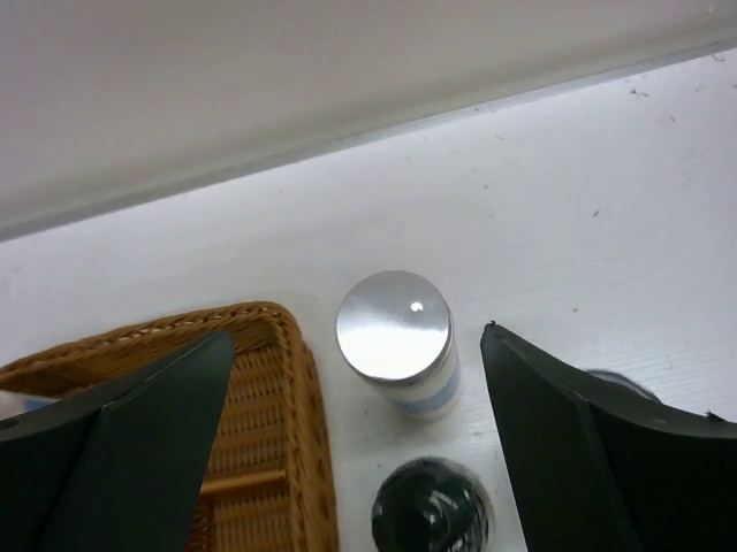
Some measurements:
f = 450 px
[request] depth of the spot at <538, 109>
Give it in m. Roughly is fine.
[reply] 0.44 m.
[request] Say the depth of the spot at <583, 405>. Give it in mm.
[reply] 82 mm.
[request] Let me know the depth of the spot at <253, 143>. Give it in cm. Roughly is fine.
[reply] 50 cm.
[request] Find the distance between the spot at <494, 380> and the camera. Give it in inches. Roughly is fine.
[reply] 5 in.
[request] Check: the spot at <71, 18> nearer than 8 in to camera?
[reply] No.
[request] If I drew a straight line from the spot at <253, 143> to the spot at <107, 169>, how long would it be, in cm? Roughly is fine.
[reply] 17 cm.
